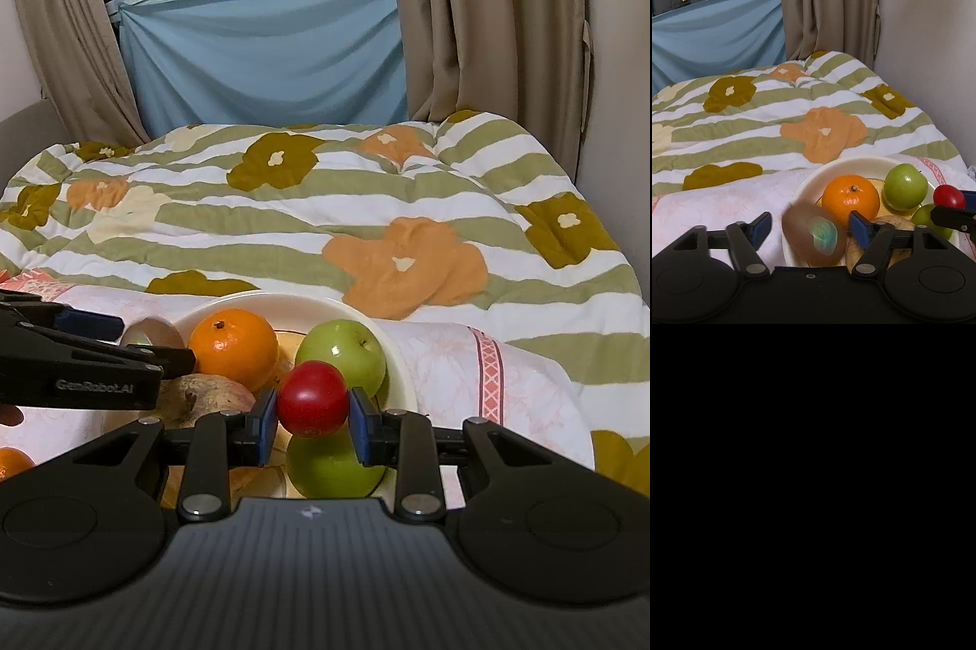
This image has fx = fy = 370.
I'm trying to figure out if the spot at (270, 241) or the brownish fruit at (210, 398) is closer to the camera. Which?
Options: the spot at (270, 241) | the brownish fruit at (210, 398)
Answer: the brownish fruit at (210, 398)
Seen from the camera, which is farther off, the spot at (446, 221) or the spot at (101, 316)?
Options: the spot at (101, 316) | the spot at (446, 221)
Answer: the spot at (446, 221)
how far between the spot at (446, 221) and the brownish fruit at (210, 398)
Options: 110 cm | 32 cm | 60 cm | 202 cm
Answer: 60 cm
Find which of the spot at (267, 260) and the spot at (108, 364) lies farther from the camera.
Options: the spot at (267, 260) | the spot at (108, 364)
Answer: the spot at (267, 260)
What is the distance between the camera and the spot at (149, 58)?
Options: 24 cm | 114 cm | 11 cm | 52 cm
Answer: 114 cm
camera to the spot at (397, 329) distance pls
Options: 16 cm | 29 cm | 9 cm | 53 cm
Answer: 29 cm
